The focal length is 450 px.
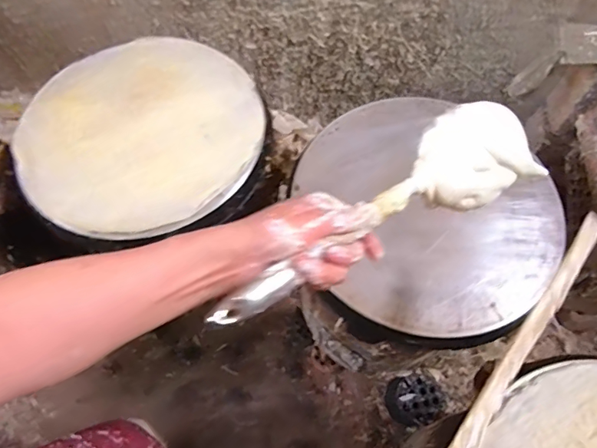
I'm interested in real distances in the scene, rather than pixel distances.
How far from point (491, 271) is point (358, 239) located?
321 mm

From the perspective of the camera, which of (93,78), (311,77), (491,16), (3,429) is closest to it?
(93,78)

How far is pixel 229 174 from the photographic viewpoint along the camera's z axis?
0.68 metres

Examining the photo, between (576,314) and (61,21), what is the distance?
1.43 m

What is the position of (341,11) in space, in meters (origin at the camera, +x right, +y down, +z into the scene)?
(0.084, -0.420, 0.892)

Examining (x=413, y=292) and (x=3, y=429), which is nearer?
(x=413, y=292)

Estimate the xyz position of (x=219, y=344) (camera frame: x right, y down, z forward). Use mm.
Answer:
(-244, 371, 1388)

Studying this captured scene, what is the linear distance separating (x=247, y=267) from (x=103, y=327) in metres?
0.12

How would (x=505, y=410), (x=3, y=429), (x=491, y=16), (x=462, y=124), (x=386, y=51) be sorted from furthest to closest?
(x=3, y=429), (x=386, y=51), (x=491, y=16), (x=505, y=410), (x=462, y=124)

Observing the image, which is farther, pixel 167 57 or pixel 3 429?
pixel 3 429

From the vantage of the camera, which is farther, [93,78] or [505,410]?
[93,78]

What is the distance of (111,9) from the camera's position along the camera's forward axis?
1.01m

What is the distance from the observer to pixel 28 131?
0.72m

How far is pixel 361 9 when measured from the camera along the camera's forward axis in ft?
2.90

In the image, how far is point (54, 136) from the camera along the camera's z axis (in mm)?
723

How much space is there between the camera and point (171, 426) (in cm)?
128.3

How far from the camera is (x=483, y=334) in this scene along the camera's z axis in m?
0.58

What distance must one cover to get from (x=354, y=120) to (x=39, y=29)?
87.9 centimetres

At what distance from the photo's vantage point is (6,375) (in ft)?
1.04

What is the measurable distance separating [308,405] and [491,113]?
3.575ft

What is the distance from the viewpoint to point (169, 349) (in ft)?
4.54

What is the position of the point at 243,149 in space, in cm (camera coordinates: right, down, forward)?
(-8.5, -11.6, 70.0)

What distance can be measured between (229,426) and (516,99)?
1.12 meters
